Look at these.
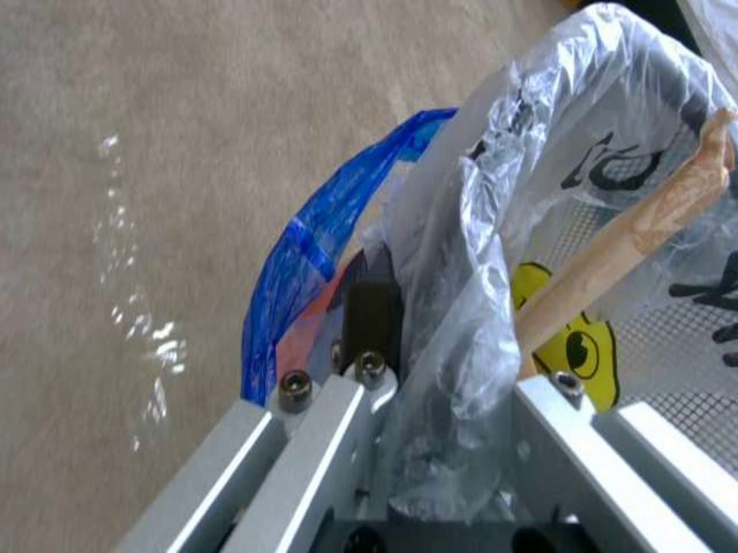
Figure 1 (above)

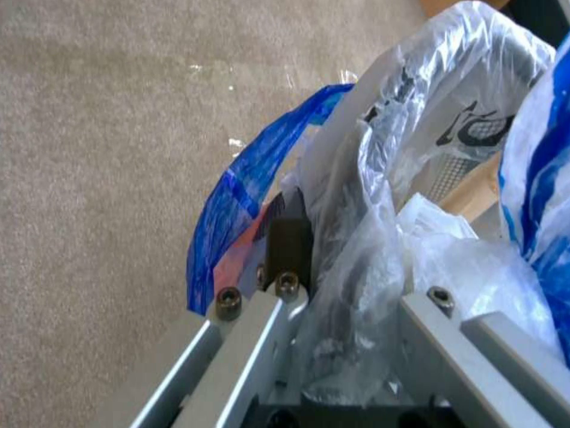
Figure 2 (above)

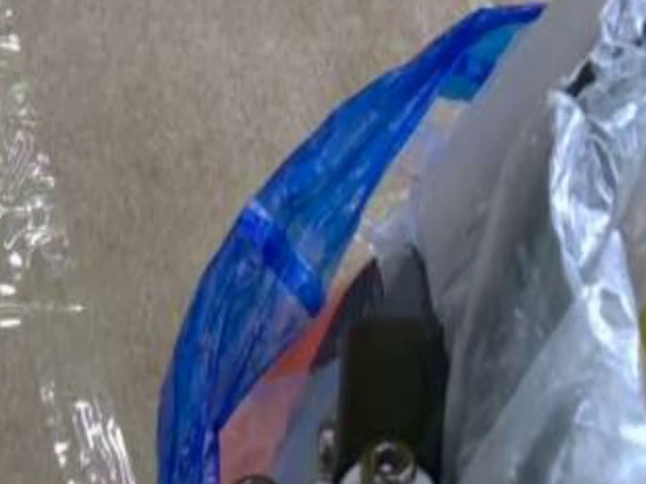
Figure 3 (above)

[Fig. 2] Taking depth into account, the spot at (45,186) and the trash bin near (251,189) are 32 cm apart.
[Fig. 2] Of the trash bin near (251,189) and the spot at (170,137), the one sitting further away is the spot at (170,137).
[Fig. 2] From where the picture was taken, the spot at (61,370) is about 32 cm away.
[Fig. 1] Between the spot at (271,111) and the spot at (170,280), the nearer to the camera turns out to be the spot at (170,280).
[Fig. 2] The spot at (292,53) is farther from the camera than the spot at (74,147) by 31 cm.
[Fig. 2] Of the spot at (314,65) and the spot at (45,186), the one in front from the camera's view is the spot at (45,186).
